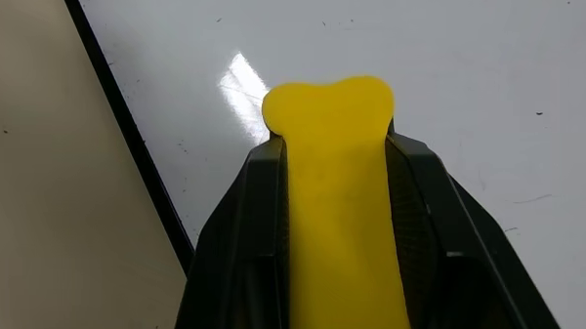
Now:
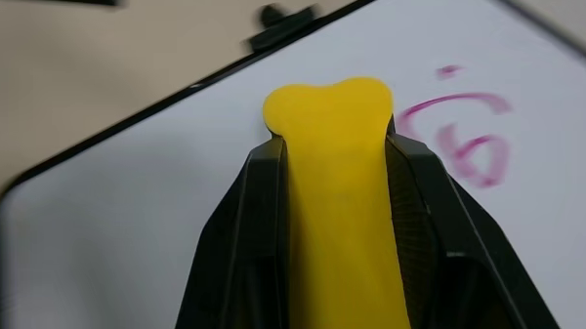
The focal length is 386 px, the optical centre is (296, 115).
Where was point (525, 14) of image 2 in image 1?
out of view
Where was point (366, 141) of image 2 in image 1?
moved
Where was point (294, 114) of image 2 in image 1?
moved
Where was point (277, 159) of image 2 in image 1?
on the gripper
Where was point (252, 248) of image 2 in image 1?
on the gripper
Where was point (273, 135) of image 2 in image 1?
on the gripper
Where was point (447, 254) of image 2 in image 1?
on the gripper
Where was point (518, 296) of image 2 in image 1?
on the gripper
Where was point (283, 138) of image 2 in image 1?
on the gripper
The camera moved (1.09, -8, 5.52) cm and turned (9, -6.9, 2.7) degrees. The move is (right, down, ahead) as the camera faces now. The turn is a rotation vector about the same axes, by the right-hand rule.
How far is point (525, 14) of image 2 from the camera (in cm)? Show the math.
In image 1: out of view, so can't triangulate
Depth by eye: about 13.2 cm
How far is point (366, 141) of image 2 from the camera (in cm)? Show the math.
In image 1: it moved, so can't triangulate
Depth by eye: about 10.3 cm
